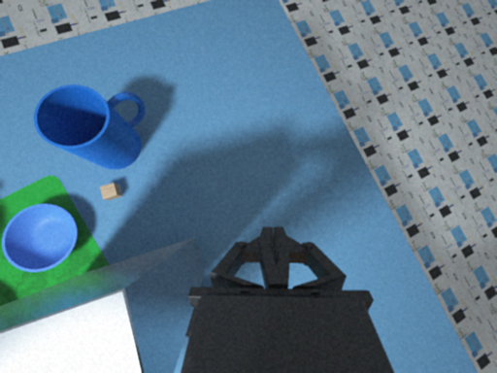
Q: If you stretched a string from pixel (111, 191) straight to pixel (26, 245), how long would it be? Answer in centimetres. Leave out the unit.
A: 13.2
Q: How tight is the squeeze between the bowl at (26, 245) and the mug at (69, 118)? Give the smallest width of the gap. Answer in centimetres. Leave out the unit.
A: 7.4
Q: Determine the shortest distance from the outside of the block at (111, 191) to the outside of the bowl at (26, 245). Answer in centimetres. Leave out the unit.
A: 4.3
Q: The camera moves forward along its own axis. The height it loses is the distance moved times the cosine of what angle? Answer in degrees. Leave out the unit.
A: 12
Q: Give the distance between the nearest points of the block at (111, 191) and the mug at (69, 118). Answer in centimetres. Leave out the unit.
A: 2.5
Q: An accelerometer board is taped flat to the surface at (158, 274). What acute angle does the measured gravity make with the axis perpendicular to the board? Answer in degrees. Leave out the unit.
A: 90
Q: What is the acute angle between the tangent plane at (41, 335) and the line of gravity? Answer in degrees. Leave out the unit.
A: 90
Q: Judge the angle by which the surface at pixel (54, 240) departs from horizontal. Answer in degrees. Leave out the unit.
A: 0
